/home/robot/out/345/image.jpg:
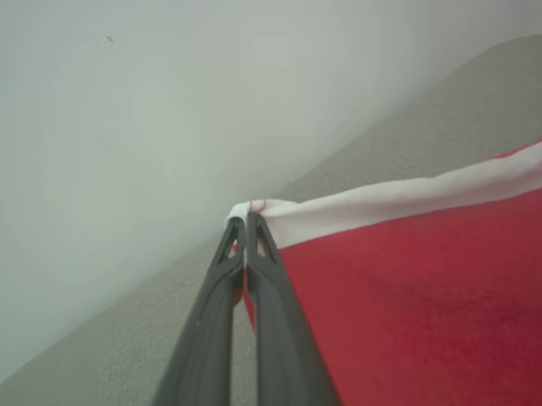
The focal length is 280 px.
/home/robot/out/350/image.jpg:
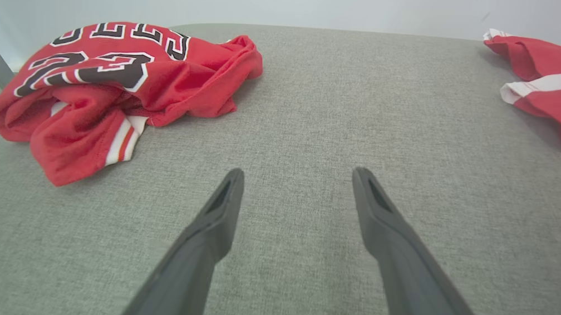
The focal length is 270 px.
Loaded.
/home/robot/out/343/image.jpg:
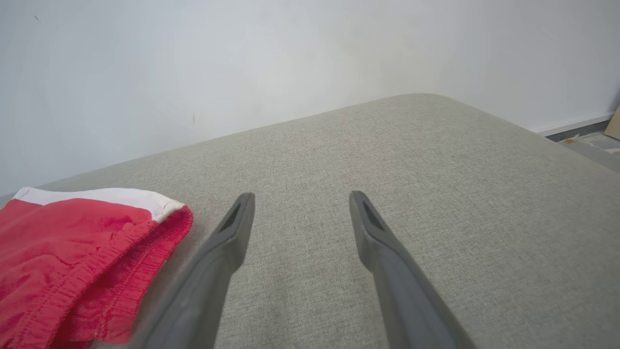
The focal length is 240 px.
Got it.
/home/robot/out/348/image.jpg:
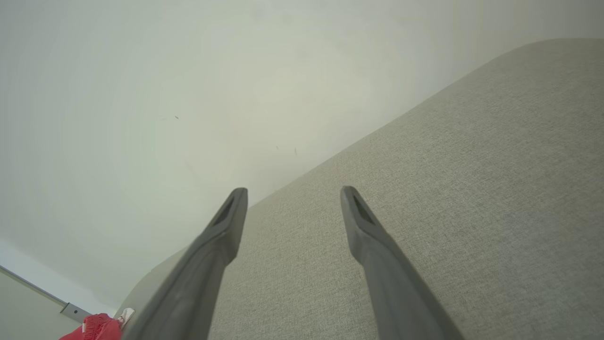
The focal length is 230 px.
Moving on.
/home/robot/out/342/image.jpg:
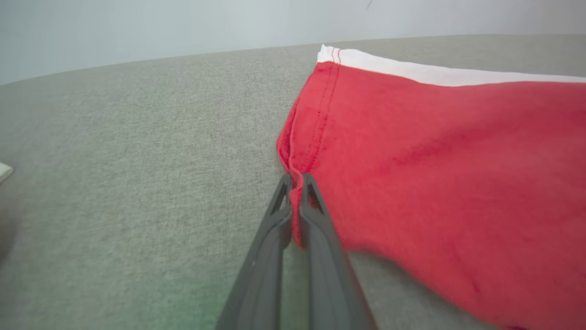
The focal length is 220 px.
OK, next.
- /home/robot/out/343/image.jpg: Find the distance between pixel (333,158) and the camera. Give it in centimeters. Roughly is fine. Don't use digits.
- twenty-six centimetres
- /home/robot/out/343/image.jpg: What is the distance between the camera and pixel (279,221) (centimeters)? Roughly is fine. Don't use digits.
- twenty centimetres
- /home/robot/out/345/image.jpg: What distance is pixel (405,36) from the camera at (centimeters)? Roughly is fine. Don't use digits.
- fifty-nine centimetres
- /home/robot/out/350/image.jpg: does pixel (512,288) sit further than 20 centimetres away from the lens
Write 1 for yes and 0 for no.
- 0
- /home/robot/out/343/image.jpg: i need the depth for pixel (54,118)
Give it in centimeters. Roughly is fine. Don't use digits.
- forty-seven centimetres
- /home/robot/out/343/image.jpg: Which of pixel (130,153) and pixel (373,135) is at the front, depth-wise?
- pixel (373,135)
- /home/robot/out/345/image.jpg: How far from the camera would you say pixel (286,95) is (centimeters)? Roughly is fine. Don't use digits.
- fifty centimetres
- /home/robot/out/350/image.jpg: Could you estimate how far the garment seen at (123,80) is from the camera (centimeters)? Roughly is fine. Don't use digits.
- nineteen centimetres
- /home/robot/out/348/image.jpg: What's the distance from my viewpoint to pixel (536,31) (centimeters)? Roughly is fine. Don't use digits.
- forty-six centimetres
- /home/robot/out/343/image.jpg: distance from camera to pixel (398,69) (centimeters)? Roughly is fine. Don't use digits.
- fifty-five centimetres
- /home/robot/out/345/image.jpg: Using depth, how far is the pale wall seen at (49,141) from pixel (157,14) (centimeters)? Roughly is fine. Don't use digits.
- twenty-three centimetres
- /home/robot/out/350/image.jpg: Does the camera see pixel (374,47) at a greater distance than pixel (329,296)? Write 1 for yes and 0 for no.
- 1
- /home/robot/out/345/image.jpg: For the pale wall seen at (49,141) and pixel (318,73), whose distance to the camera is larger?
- pixel (318,73)
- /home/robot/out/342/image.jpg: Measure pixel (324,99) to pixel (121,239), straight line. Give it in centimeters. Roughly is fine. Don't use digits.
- fifteen centimetres
